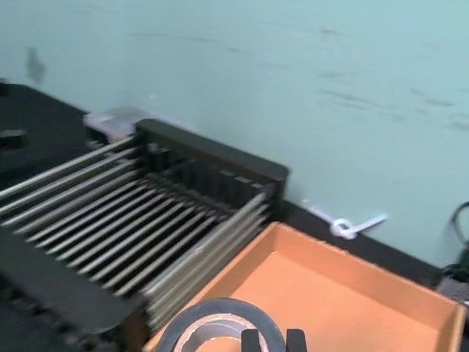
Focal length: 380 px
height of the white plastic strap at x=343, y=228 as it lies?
3.2 cm
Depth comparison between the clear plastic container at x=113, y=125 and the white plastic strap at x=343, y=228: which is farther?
The clear plastic container
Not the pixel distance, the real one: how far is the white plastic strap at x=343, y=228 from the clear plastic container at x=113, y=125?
36.5 cm
